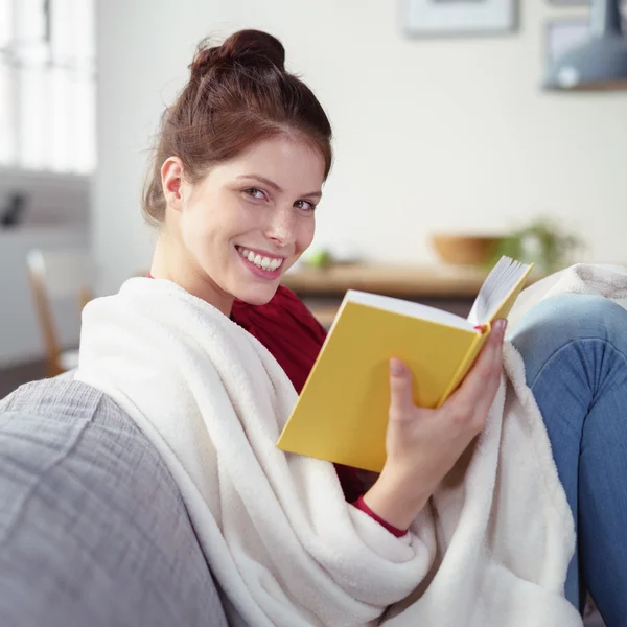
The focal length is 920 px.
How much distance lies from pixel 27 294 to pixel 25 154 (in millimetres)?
842

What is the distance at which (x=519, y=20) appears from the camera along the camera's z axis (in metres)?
3.79

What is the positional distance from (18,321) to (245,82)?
161 inches

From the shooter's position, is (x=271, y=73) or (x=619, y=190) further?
(x=619, y=190)

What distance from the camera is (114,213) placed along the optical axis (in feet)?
14.3

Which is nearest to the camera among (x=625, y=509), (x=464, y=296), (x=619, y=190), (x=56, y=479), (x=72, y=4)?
(x=56, y=479)

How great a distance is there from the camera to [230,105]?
111 cm

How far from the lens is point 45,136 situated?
5352 mm

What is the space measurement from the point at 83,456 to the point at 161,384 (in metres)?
0.19

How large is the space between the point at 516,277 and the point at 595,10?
224 centimetres

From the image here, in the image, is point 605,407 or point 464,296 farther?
point 464,296

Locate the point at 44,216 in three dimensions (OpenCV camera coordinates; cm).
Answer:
(-158, -57, 538)

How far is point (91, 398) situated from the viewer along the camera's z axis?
957mm

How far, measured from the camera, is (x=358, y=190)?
4.02 metres

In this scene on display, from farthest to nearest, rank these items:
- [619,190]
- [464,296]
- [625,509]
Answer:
[619,190], [464,296], [625,509]

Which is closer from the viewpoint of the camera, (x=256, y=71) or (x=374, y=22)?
(x=256, y=71)

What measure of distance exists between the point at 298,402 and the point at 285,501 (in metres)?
0.10

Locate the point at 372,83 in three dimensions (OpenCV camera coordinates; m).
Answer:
(0.25, -0.99, 3.94)

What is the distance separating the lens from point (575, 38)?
147 inches

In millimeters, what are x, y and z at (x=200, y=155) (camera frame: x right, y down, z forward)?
(-135, -189, 1096)

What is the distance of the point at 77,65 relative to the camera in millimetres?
5477

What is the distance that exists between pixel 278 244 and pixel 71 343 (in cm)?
462

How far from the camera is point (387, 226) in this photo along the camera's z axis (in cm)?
401
